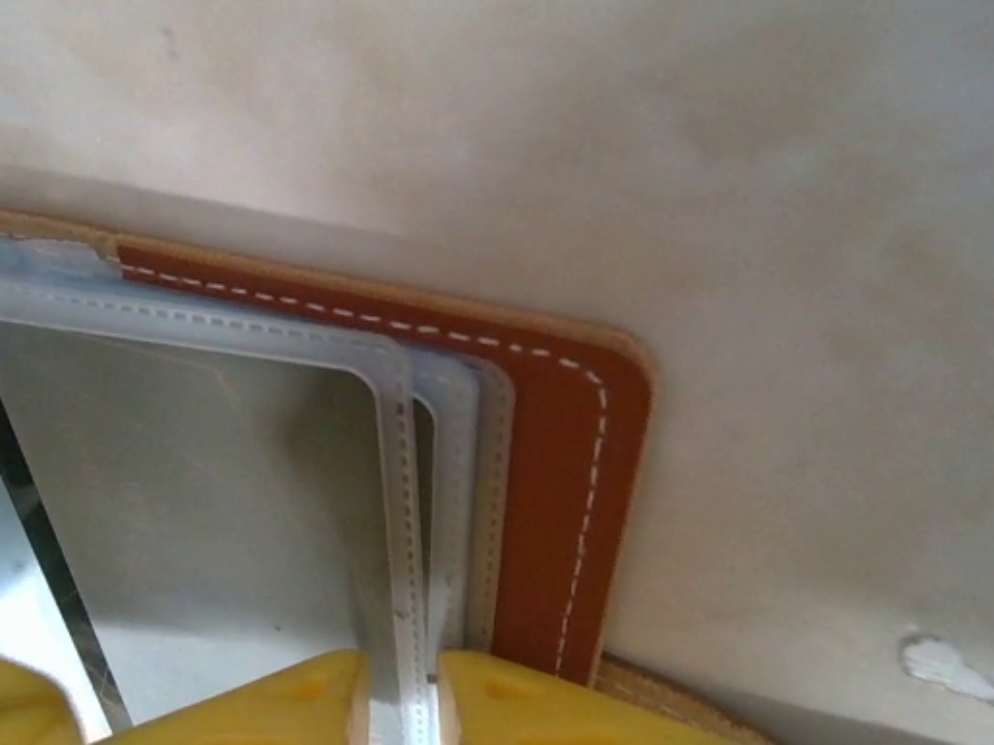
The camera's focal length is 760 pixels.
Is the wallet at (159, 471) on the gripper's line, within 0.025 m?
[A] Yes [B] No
[B] No
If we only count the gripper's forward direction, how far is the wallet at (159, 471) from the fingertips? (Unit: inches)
0.3 in
